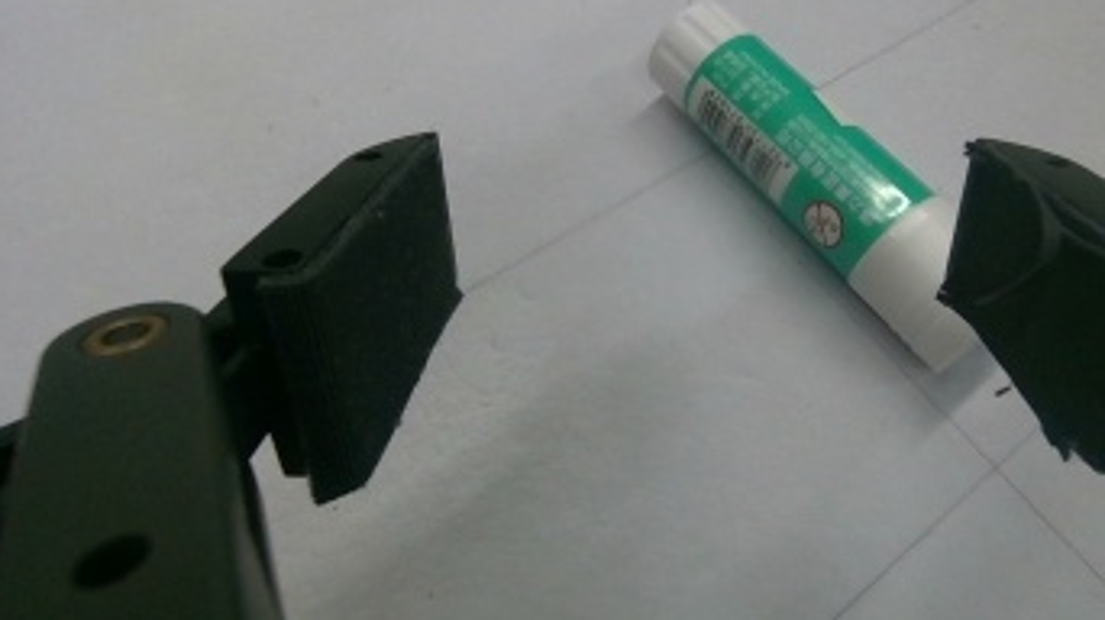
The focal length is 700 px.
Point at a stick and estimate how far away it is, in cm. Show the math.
Position in the image: (812, 182)
Opposite edges: (786, 218), (870, 137)
Size in the image = √((870 − 786)² + (218 − 137)²) = 117 px
Physical size ≈ 2.4 cm
Depth = focal length × physical size ÷ size in the image = 700 × 2.4 ÷ 117 = 14.4 cm
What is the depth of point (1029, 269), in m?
0.087
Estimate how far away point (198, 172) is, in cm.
16.2
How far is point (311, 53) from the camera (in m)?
0.182
